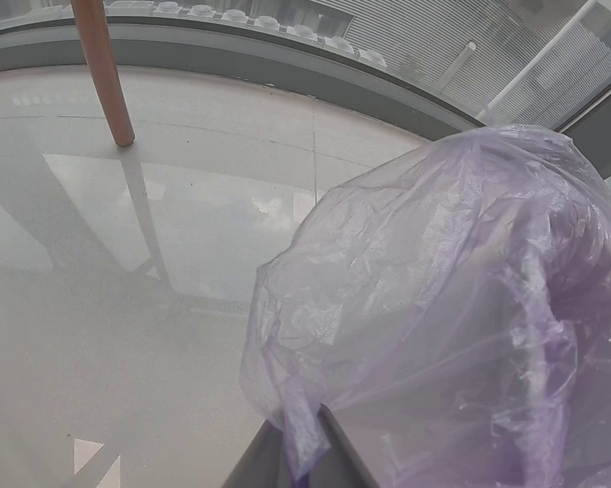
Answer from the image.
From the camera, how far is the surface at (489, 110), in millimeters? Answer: 520 mm.
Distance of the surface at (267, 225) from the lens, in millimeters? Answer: 310 mm.
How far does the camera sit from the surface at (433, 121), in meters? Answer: 0.483 m.
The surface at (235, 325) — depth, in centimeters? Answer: 25.0 cm.
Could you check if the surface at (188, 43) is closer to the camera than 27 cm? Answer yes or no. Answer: No.
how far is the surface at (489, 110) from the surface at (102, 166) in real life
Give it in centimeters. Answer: 74.4 cm.
